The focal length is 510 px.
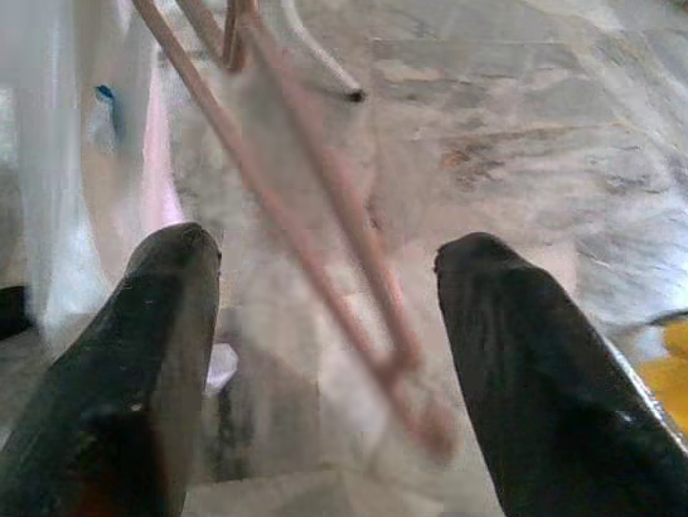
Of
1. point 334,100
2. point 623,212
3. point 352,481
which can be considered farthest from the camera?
point 623,212

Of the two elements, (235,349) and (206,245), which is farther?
(235,349)

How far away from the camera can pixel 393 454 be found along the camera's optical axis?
83.8 centimetres

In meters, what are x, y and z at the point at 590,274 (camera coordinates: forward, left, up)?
(1.172, -0.555, -0.035)

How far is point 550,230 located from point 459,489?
0.618 m

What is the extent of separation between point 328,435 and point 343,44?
0.869 metres

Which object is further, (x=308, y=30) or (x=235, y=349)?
(x=308, y=30)

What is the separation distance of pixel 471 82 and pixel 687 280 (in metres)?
0.723

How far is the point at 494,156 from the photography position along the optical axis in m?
1.216

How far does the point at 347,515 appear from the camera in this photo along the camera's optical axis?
776 mm

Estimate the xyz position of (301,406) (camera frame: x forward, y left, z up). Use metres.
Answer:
(0.812, 0.067, -0.234)

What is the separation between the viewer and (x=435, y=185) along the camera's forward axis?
110.7cm

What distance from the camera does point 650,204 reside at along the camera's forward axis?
1.367 m

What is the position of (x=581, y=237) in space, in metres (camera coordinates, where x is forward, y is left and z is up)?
(1.210, -0.554, 0.049)

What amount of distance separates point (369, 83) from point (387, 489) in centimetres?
84.1

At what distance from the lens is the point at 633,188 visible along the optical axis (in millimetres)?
1368

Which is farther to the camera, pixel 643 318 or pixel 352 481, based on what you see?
pixel 643 318

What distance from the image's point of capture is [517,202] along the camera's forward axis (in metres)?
1.181

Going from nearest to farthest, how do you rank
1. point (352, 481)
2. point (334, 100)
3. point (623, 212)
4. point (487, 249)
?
point (487, 249) → point (352, 481) → point (334, 100) → point (623, 212)

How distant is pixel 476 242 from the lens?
0.096 m

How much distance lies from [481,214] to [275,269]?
0.494m

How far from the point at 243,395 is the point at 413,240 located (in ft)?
1.480

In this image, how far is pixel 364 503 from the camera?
79.1cm
